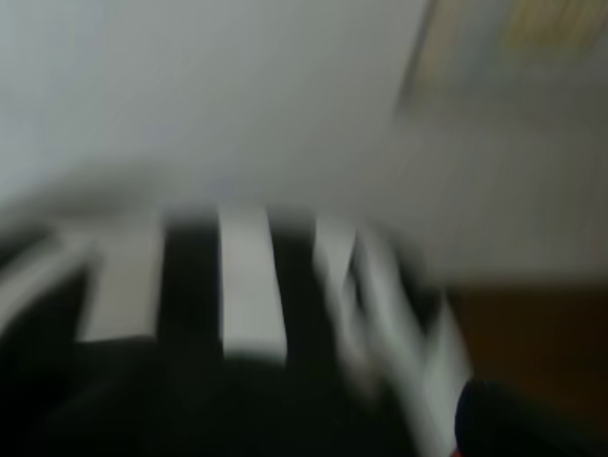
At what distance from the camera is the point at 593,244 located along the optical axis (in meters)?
0.324

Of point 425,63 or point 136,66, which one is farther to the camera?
point 425,63

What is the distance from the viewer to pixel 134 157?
0.222 meters

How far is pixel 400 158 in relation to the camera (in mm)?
249

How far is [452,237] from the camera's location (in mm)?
297

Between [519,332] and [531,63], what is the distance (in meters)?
0.187

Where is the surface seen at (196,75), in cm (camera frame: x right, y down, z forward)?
(-4.6, -6.5, 20.0)

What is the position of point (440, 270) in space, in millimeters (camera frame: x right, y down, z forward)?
(83, 26, 316)

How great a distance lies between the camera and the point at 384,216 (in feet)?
0.906

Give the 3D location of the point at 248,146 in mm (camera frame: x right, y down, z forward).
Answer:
(-27, -39, 230)

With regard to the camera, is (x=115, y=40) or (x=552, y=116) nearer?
(x=115, y=40)

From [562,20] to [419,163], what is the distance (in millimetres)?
82

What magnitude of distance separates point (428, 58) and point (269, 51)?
6.7 cm

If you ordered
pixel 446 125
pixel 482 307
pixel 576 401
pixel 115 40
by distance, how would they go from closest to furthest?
pixel 115 40, pixel 446 125, pixel 576 401, pixel 482 307

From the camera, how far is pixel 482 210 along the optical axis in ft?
0.938

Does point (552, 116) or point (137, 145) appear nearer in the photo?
point (137, 145)

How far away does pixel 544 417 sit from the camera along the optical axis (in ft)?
0.257

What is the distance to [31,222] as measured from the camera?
23.7 cm

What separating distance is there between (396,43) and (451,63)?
25mm

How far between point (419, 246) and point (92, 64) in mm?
205

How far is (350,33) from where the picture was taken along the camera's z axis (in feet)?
0.658

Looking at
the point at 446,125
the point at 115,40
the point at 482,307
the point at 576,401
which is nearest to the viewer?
the point at 115,40

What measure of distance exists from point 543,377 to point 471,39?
215 millimetres
